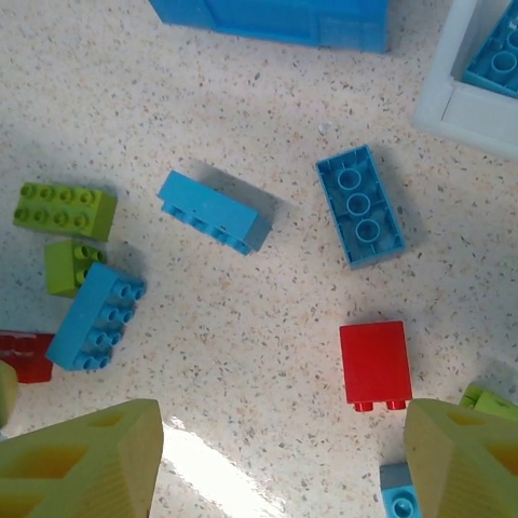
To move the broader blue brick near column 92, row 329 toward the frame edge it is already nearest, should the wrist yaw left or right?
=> Right.
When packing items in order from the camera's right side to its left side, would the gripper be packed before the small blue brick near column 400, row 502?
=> No.
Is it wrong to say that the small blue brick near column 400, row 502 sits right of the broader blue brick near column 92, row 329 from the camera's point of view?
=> No.
